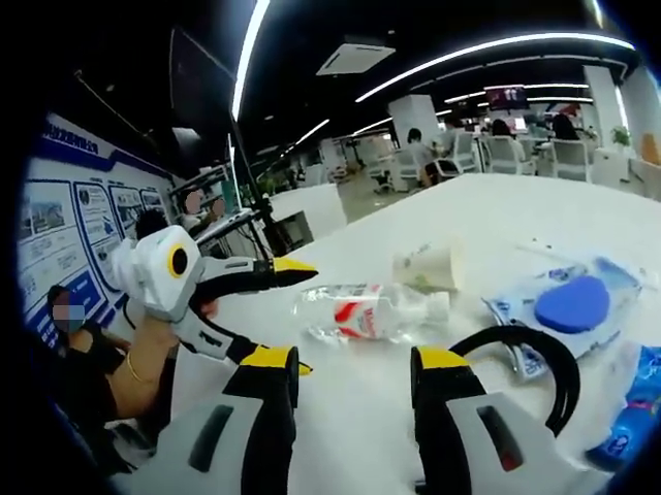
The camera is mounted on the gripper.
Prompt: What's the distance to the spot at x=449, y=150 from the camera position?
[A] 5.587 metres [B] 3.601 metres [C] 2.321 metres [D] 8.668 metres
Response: C

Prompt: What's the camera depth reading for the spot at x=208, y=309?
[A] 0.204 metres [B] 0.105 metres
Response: A

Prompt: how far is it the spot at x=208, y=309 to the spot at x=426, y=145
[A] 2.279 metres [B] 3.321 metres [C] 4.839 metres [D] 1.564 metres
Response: B

